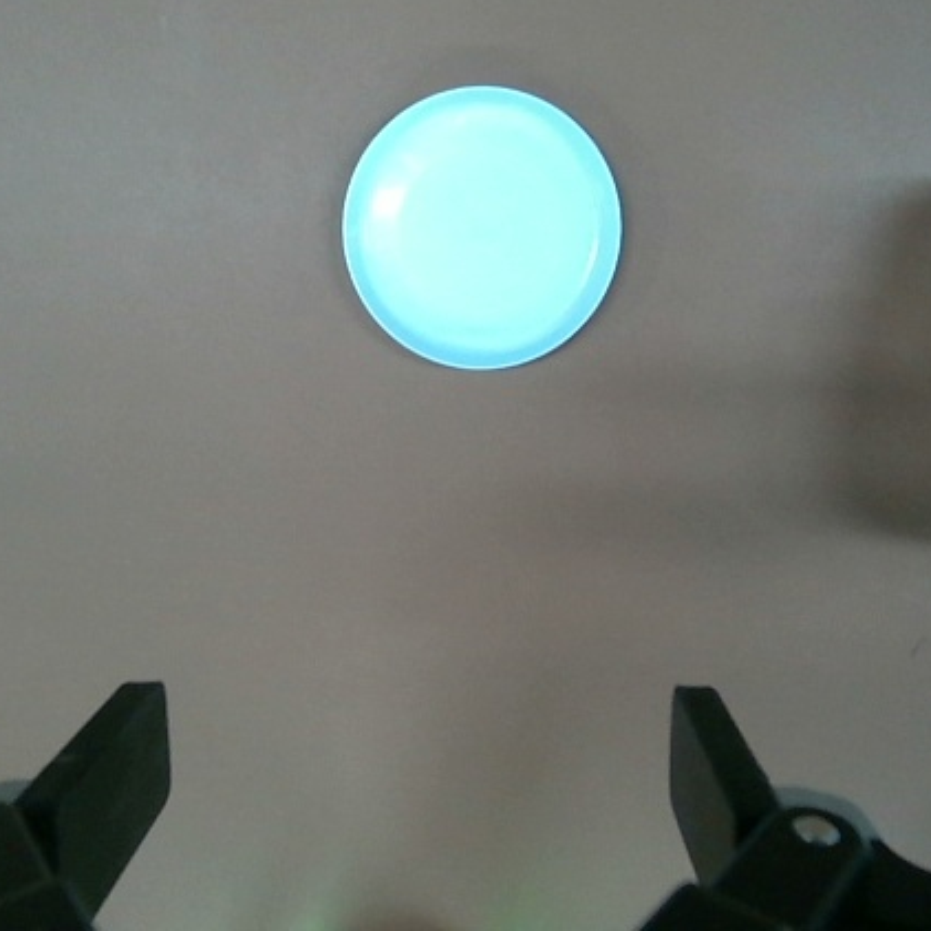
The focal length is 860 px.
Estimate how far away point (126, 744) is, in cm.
13.3
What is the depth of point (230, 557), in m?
0.626
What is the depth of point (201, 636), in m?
0.637
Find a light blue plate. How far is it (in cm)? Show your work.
Position in the image: (482, 215)
Edge pixels: (483, 87), (483, 369)
Size in the image = 369 - 87 = 282 px
Actual size ≈ 18.5 cm
Depth = focal length * actual size / size in the image = 860 * 18.5 / 282 = 56.4 cm
